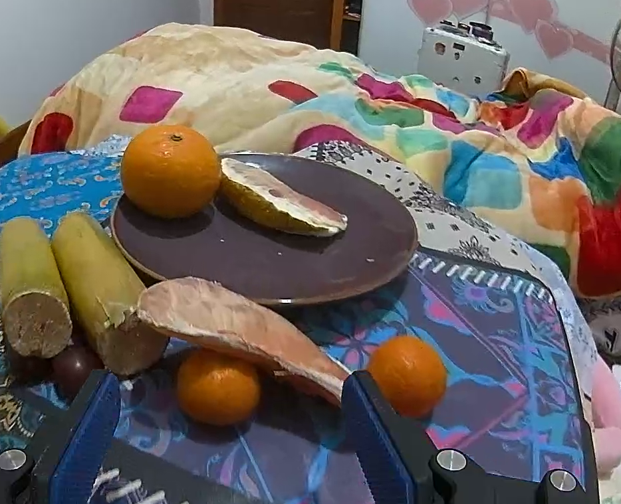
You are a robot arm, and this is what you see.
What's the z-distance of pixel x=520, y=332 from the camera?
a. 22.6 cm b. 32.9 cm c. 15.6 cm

a

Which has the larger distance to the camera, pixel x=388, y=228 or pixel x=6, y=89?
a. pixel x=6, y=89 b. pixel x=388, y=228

a

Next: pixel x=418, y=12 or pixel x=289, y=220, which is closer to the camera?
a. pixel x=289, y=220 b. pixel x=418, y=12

a

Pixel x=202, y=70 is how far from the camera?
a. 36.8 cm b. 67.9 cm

b

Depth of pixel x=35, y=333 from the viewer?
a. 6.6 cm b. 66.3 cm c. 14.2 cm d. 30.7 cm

c

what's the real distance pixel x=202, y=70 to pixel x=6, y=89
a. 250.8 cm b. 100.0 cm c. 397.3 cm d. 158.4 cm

b

